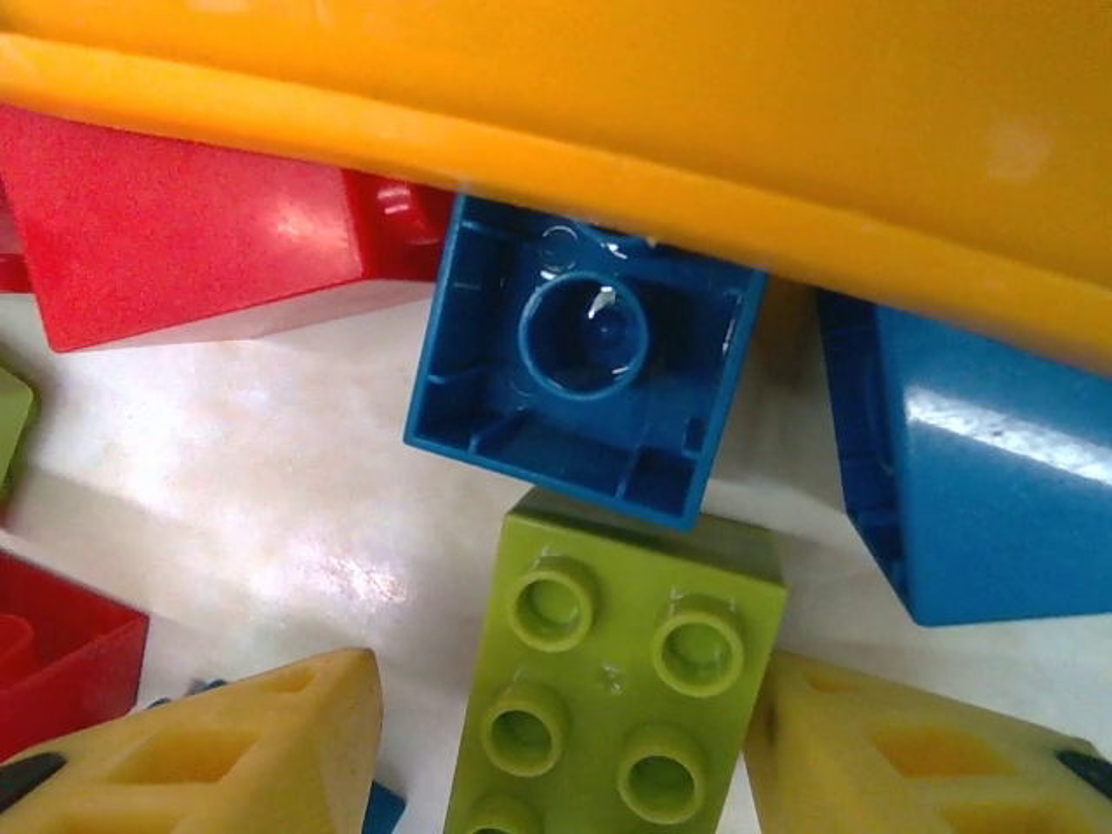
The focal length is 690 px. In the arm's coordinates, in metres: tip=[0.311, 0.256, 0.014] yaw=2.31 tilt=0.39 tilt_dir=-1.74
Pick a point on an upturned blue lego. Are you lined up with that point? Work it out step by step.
Upturned blue lego: at (591, 357)
Where the gripper would land: (560, 682)
Offset right in the image ≈ 0.006 m
Offset up in the image ≈ 0.044 m
Image right, in the arm's axes = (cos(yaw), sin(yaw)) = (cos(2.31), sin(2.31)) = (-0.674, 0.739)
Image up, in the arm's axes = (-sin(yaw), cos(yaw)) = (-0.739, -0.674)
Move = offset right × image right + offset up × image up = 0.006 × (-0.674, 0.739) + 0.044 × (-0.739, -0.674) = (-0.037, -0.025) m
New position = tip + move = (0.311, 0.256) + (-0.037, -0.025) = (0.274, 0.231) m
Length of the move = √((-0.037)² + (-0.025)²) = 0.045 m
Lined up (within 0.02 m)? 0.045 ≥ 0.02, so no
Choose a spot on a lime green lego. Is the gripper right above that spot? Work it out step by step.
Lime green lego: at (617, 687)
Where the gripper would land: (560, 682)
Offset right in the image ≈ 0.011 m
Offset up in the image ≈ 0.009 m
Image right, in the arm's axes = (cos(yaw), sin(yaw)) = (cos(2.31), sin(2.31)) = (-0.674, 0.739)
Image up, in the arm's axes = (-sin(yaw), cos(yaw)) = (-0.739, -0.674)
Move = offset right × image right + offset up × image up = 0.011 × (-0.674, 0.739) + 0.009 × (-0.739, -0.674) = (-0.014, 0.002) m
New position = tip + move = (0.311, 0.256) + (-0.014, 0.002) = (0.297, 0.258) m
Length of the move = √((-0.014)² + 0.002²) = 0.014 m
Lined up (within 0.02 m)? 0.014 < 0.02, so yes
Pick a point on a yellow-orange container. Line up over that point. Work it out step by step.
Yellow-orange container: at (695, 105)
Where the gripper would land: (560, 682)
Offset right in the image ≈ 0.018 m
Offset up in the image ≈ 0.062 m
Image right, in the arm's axes = (cos(yaw), sin(yaw)) = (cos(2.31), sin(2.31)) = (-0.674, 0.739)
Image up, in the arm's axes = (-sin(yaw), cos(yaw)) = (-0.739, -0.674)
Move = offset right × image right + offset up × image up = 0.018 × (-0.674, 0.739) + 0.062 × (-0.739, -0.674) = (-0.058, -0.028) m
New position = tip + move = (0.311, 0.256) + (-0.058, -0.028) = (0.253, 0.228) m
Length of the move = √((-0.058)² + (-0.028)²) = 0.064 m
Lined up before moving (within 0.02 m)? 0.064 ≥ 0.02, so no
